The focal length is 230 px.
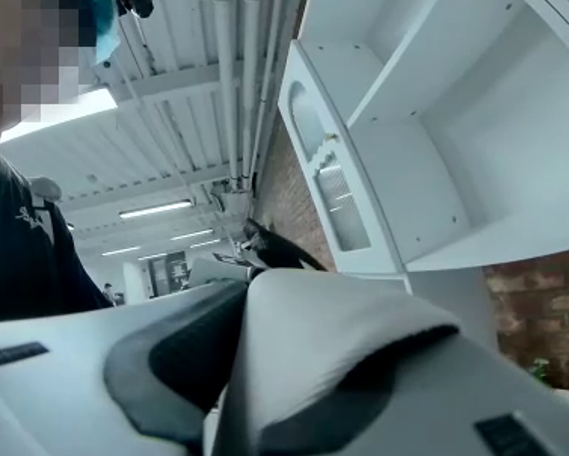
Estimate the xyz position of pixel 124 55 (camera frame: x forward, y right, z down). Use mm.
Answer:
(1095, -1160, -1201)

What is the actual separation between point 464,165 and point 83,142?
3047 mm

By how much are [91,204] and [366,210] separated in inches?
155.34

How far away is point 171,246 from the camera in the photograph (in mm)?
3798

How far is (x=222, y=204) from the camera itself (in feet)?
11.774

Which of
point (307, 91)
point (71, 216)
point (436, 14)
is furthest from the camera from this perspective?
point (71, 216)

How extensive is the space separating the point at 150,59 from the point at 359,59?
1.629 metres

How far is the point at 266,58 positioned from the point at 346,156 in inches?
50.72

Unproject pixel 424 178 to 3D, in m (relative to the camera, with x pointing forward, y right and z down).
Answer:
(0.487, 0.329, -0.100)

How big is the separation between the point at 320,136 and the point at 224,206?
323.5 centimetres

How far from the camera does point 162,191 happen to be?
3.133m

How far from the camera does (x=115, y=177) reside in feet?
8.902

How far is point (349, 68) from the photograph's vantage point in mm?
520

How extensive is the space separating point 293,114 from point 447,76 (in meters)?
0.482

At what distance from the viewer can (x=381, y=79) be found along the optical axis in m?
0.323

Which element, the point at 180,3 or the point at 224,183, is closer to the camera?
the point at 180,3

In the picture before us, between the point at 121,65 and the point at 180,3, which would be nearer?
the point at 180,3

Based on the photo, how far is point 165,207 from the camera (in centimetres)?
323.0

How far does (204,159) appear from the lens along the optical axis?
119.48 inches

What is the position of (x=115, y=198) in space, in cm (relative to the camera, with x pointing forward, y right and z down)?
(295.0, -258.2, -34.2)

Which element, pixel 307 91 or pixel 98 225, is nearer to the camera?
pixel 307 91

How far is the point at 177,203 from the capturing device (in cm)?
329.4

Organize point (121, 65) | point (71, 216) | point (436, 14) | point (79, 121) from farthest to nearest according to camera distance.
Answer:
point (71, 216), point (79, 121), point (121, 65), point (436, 14)
